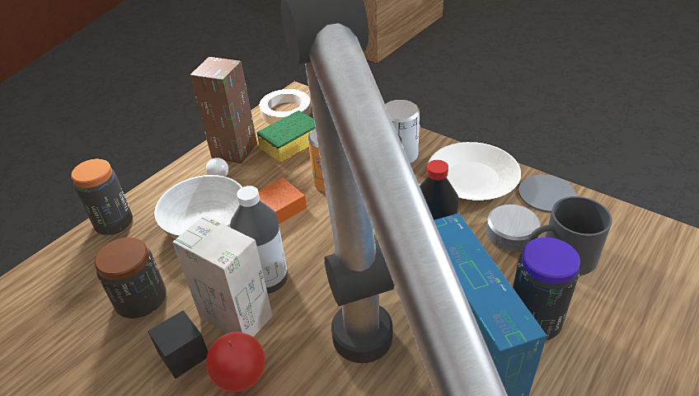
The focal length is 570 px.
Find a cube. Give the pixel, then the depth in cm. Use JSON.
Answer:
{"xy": [179, 343], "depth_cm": 77.7}

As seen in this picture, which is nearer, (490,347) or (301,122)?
(490,347)

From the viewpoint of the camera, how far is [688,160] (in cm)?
238.9

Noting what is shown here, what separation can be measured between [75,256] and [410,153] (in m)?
0.63

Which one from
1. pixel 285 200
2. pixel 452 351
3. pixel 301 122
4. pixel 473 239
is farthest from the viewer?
pixel 301 122

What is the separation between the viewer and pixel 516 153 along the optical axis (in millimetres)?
2485

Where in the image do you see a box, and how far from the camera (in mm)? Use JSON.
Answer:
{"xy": [224, 108], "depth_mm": 1074}

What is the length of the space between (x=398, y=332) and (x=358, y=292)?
16.2 cm

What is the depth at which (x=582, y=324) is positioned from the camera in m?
0.83

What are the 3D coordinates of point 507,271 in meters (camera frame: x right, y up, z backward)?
(0.251, -0.116, -0.914)

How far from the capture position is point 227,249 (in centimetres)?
75.0

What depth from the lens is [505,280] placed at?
2.311 ft

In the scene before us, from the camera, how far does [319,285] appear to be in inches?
35.87

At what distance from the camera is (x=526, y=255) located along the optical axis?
753 mm

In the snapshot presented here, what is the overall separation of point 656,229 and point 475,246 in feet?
1.36

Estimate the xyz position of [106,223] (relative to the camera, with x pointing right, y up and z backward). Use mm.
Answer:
(-421, -45, -997)

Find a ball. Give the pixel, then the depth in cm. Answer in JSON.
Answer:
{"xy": [217, 167], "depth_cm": 109.4}

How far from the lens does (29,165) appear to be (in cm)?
259.6

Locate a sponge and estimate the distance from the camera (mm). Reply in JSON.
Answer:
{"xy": [286, 136], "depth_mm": 1151}

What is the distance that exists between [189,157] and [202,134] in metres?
1.59

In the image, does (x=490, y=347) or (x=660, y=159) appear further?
(x=660, y=159)
